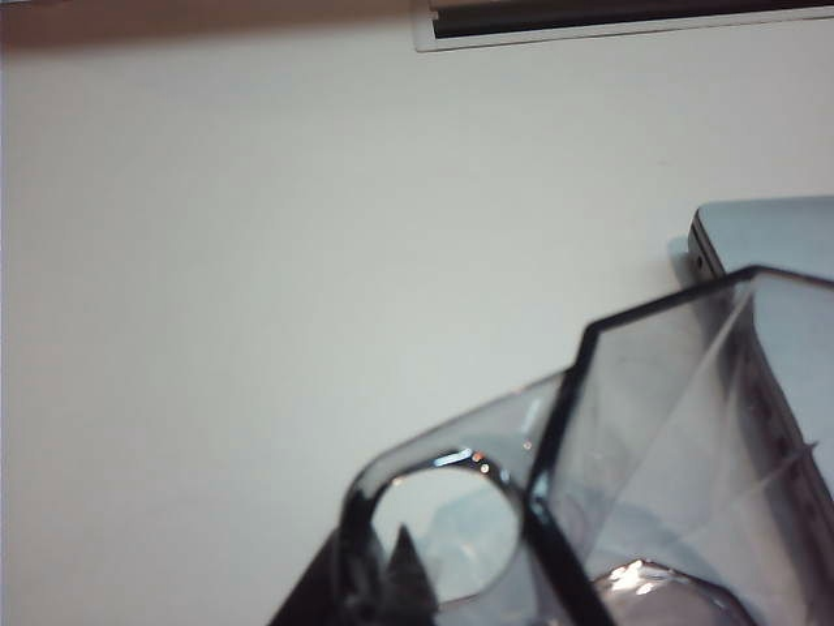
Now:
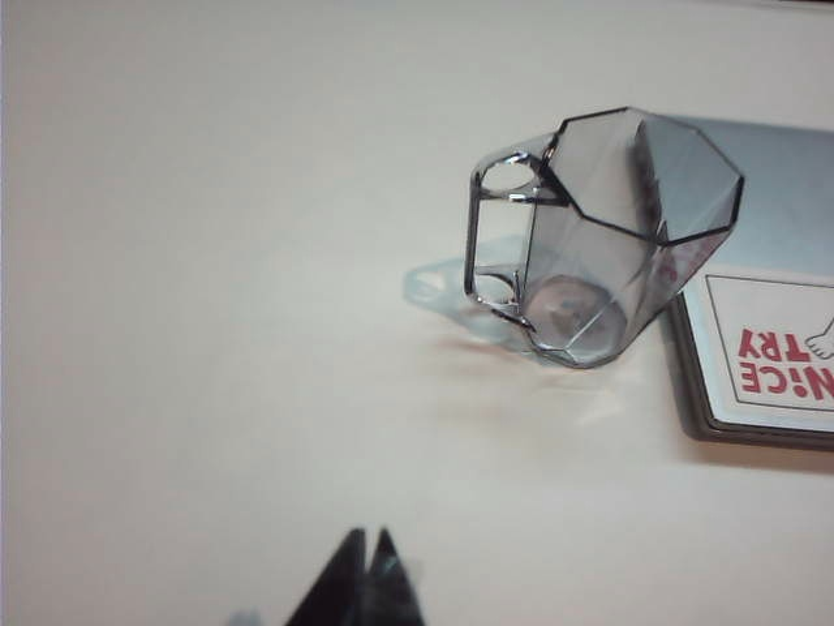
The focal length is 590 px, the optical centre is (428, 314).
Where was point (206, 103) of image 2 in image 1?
[17, 283]
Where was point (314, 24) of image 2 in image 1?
[199, 134]
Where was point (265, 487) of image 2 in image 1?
out of view
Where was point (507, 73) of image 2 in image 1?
[478, 159]
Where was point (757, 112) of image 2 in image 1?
out of view
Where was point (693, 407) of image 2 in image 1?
out of view
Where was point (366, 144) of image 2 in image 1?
[257, 312]
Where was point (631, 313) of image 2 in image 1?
out of view
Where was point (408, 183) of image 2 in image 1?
[323, 376]
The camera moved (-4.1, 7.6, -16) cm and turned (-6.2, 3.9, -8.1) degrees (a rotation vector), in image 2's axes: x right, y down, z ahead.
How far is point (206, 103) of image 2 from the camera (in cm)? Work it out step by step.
Same point in image 1: (17, 283)
Lens distortion: small
Without the rotation = (17, 283) rotated by (6.2, -3.9, 8.1) degrees = (-40, 150)
Parallax in x = -40 - 206 = -246 px
Pixels from centre = -40 - 428 = -468 px
Depth = (focal length × move right - pixels from centre × move ahead) / parallax = (590 × (-4.1) - (-468) × (-16)) / (-246) = (-2419 - 7488) / (-246) = -9907 / (-246) = 40.3 cm
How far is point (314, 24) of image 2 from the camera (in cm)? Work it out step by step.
Same point in image 1: (199, 134)
Lens distortion: small
Without the rotation = (199, 134) rotated by (6.2, -3.9, 8.1) degrees = (175, 19)
Parallax in x = 175 - 314 = -139 px
Pixels from centre = 175 - 428 = -253 px
Depth = (focal length × move right - pixels from centre × move ahead) / parallax = (590 × (-4.1) - (-253) × (-16)) / (-139) = (-2419 - 4048) / (-139) = -6467 / (-139) = 46.5 cm
